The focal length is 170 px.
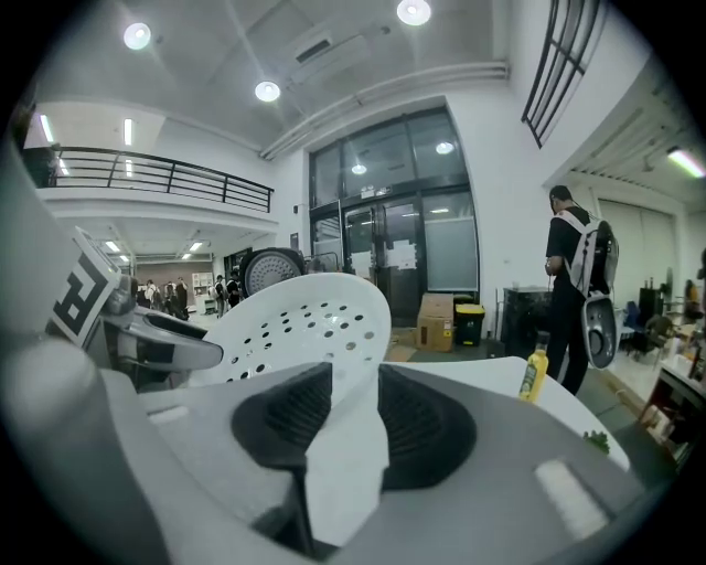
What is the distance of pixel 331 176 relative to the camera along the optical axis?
3539 mm

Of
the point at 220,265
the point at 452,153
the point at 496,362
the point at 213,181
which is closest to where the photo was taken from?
the point at 496,362

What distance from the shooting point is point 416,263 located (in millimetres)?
2823

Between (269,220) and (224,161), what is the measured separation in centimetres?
185.6

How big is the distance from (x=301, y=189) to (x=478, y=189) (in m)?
3.587

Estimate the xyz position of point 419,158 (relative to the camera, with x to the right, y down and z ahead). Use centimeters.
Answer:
(121.1, -236.4, 259.3)

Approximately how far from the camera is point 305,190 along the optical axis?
363.4cm

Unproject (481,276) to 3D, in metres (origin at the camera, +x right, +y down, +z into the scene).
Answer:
(1.956, -0.111, 2.227)

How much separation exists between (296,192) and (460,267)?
390.1cm

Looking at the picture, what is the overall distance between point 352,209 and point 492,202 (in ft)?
8.321

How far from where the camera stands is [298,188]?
3586 millimetres

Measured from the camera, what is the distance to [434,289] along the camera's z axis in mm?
2744

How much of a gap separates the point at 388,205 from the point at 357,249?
1.054m

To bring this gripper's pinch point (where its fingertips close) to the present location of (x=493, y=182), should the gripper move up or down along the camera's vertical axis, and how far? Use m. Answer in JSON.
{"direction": "up", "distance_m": 1.574}

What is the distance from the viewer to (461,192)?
2.348m

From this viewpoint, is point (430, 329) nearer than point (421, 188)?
Yes

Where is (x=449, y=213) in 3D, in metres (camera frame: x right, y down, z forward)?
(1.598, -1.192, 2.492)

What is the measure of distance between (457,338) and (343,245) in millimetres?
2675

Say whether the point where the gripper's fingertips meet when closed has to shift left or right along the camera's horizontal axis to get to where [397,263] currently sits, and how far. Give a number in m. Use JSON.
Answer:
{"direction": "right", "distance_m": 0.782}

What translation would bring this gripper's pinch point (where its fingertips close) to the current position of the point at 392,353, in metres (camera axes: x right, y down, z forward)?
(0.486, 0.864, 1.950)

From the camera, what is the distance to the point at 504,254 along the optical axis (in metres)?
1.917

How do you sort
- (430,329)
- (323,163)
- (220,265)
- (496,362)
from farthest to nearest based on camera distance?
1. (220,265)
2. (323,163)
3. (430,329)
4. (496,362)

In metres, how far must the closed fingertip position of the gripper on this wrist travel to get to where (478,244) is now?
3.004

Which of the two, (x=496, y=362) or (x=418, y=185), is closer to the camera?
(x=496, y=362)

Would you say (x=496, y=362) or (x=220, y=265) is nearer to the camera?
(x=496, y=362)

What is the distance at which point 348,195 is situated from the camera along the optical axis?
11.053 ft

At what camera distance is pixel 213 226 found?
284.8 cm
